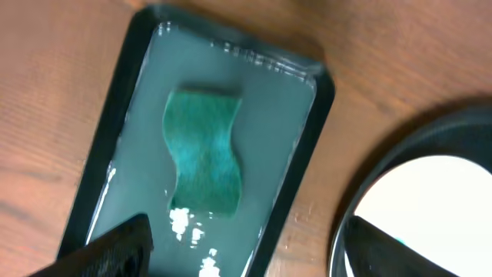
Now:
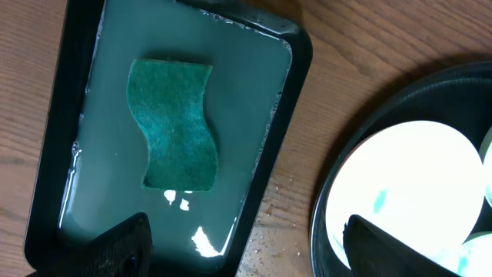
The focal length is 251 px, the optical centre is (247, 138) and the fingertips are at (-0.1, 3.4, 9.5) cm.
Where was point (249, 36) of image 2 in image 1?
[276, 74]
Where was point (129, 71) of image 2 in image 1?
[167, 101]
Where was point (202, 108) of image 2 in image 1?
[230, 138]
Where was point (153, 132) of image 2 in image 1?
[183, 158]
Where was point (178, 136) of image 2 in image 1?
[206, 163]
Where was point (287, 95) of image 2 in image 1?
[310, 127]
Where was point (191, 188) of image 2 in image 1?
[215, 213]
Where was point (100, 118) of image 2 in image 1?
[135, 143]
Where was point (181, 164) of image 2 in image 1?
[206, 189]
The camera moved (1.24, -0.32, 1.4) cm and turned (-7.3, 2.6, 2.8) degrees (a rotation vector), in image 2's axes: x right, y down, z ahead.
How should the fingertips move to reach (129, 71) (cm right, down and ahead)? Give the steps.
Match in image 1: (167, 101)
Lens distortion: small
Without the rotation = (167, 101) rotated by (7.3, -2.6, -2.8) degrees = (149, 71)
Disparity in x = 149 - 129 = 20 px
Pixels from centre = 149 - 247 = -98 px
Depth = (focal length * move right - pixels from centre * move ahead) / disparity = (251 * 1.24 - (-98) * 1.4) / 20 = (311.24 - (-137.2)) / 20 = 448.44 / 20 = 22.4 cm
Right of the camera: about -10.7 cm
Down from the camera: about -6.0 cm
Offset = (right, down, depth) - fingertips = (-10.7, -6.0, 22.4) - (-0.1, 3.4, 9.5) = (-10.6, -9.4, 12.9) cm
If I closed now, would that point be between the fingertips? no
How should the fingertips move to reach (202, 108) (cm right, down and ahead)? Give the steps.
Match in image 1: (230, 138)
Lens distortion: small
Without the rotation = (230, 138) rotated by (7.3, -2.6, -2.8) degrees = (218, 107)
Disparity in x = 218 - 202 = 16 px
Pixels from centre = 218 - 247 = -29 px
Depth = (focal length * move right - pixels from centre * move ahead) / disparity = (251 * 1.24 - (-29) * 1.4) / 16 = (311.24 - (-40.6)) / 16 = 351.84 / 16 = 22.0 cm
Right of the camera = (x - centre x) * depth / focal length = (202 - 247) * 22.0 / 251 = -3.9 cm
Down from the camera = (y - centre y) * depth / focal length = (108 - 138) * 22.0 / 251 = -2.6 cm
Offset = (right, down, depth) - fingertips = (-3.9, -2.6, 22.0) - (-0.1, 3.4, 9.5) = (-3.8, -6.0, 12.5) cm
If I closed now, would that point be between the fingertips? no
